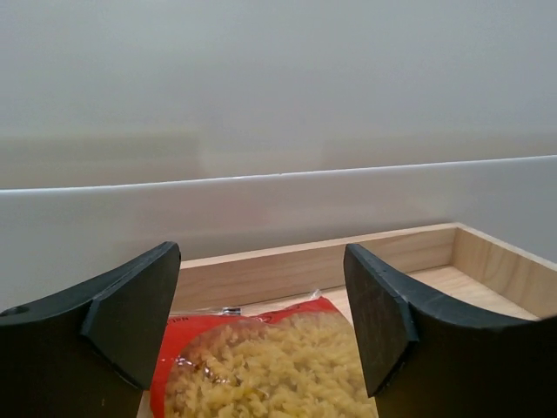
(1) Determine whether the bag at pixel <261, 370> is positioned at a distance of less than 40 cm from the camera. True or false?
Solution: true
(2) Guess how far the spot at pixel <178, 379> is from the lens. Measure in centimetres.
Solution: It's about 18.3 cm away.
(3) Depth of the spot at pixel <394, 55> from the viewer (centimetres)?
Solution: Depth: 39.5 cm.
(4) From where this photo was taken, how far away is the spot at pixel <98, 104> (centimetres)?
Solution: Close to 33.8 cm.
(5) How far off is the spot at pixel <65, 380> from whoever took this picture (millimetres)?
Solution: 71 mm, roughly.
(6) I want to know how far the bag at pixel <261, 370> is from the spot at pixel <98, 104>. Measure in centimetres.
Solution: It comes to 29.6 cm.
